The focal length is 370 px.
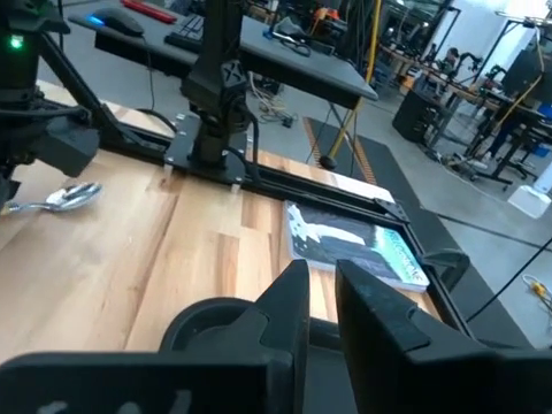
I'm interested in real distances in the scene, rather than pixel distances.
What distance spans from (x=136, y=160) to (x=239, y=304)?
303mm

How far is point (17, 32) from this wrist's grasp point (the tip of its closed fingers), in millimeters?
318

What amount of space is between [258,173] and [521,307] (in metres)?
2.273

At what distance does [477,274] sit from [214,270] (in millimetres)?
2353

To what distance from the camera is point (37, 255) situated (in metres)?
0.371

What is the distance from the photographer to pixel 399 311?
72 mm

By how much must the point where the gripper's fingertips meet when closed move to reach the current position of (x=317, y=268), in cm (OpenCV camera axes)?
(4.2, 6.5, 39.5)

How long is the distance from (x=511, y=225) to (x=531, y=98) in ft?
4.384

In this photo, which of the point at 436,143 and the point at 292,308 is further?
the point at 436,143

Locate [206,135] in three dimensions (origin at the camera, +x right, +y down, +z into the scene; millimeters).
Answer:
(-106, -110, 575)

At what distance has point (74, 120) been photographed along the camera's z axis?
0.378 metres

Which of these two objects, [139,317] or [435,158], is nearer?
[139,317]

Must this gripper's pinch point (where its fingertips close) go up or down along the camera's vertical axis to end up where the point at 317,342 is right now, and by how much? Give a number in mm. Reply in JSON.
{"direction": "down", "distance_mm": 127}

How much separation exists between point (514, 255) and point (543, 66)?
1.948m

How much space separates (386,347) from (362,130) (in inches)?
159.41

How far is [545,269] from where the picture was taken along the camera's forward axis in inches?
107.25

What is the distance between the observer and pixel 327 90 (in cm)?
96.2

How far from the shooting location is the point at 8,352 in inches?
11.48

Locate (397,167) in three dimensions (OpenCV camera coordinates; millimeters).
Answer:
(1122, -365, 3384)

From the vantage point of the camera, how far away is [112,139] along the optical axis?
0.560m

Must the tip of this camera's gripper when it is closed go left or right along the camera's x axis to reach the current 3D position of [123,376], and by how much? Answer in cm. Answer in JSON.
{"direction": "left", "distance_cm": 3.0}

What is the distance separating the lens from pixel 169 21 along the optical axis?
42.46 inches

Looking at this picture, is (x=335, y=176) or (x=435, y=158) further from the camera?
(x=435, y=158)

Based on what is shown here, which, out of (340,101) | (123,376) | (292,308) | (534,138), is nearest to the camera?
(123,376)

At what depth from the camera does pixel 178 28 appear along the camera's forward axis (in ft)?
3.454

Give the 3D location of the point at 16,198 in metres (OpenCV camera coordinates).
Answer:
(-0.288, -0.010, 0.422)

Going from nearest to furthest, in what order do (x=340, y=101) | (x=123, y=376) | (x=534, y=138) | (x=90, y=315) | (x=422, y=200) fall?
(x=123, y=376) < (x=90, y=315) < (x=340, y=101) < (x=422, y=200) < (x=534, y=138)
